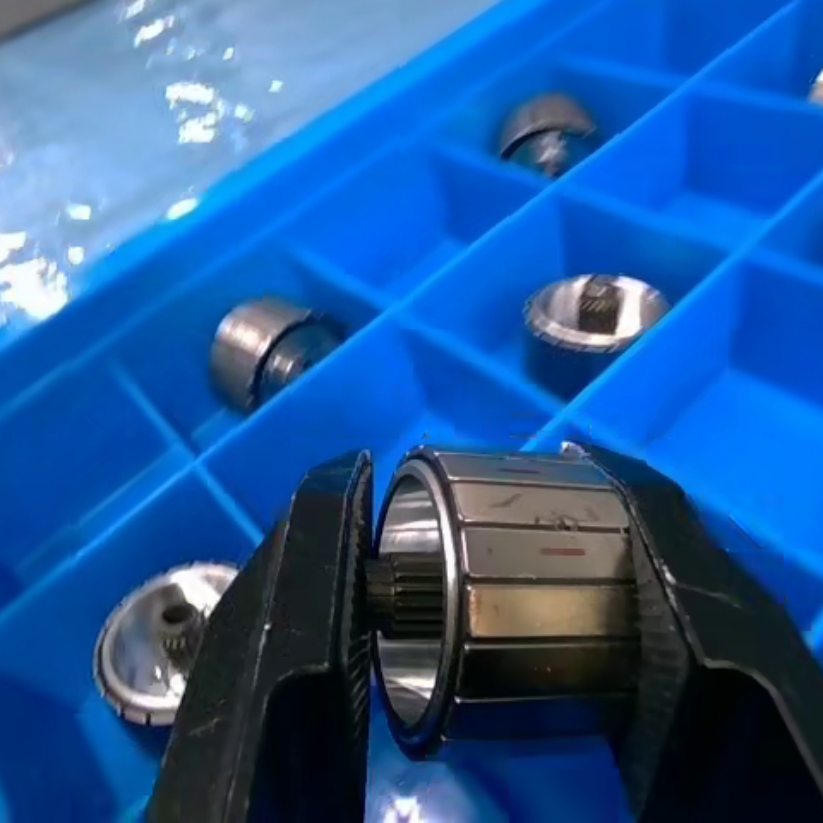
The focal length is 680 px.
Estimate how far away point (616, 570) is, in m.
0.070
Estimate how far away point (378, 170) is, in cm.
18.5
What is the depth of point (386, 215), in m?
0.191
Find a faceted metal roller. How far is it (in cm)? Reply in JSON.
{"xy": [150, 638], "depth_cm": 12.7}
